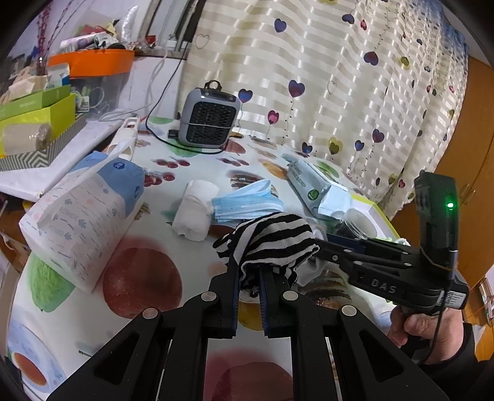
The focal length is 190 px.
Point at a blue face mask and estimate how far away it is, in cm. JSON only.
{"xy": [254, 201], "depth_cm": 22.1}
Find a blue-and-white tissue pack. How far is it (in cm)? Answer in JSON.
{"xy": [326, 198], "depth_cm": 31.4}
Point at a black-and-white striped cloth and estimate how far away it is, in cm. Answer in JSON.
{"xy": [278, 240], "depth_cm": 10.7}
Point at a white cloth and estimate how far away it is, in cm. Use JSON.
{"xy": [193, 219], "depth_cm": 21.3}
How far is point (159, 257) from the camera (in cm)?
18.5
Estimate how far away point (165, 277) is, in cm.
17.1
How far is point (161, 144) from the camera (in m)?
0.365
